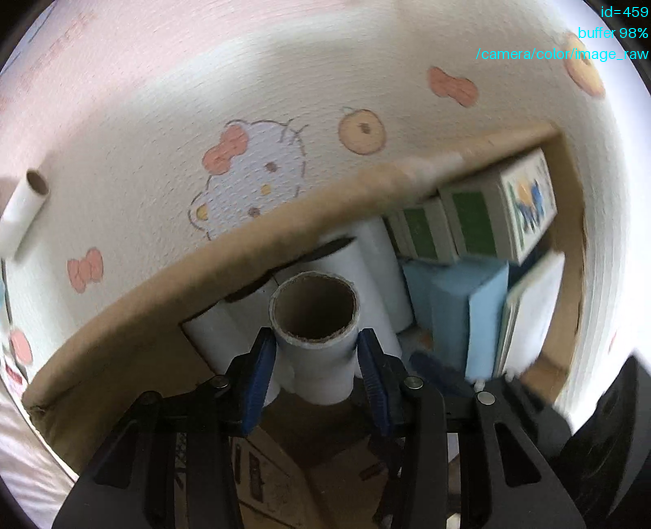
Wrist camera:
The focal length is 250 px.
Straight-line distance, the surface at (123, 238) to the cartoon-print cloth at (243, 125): 149 millimetres.
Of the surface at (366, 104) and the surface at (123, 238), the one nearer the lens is the surface at (123, 238).
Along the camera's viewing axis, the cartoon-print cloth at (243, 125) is 192 millimetres out.
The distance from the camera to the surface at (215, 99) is 177 millimetres.
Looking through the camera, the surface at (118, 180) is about 162 millimetres away.
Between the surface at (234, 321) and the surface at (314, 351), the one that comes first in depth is the surface at (314, 351).
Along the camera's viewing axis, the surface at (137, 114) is 154 millimetres out.
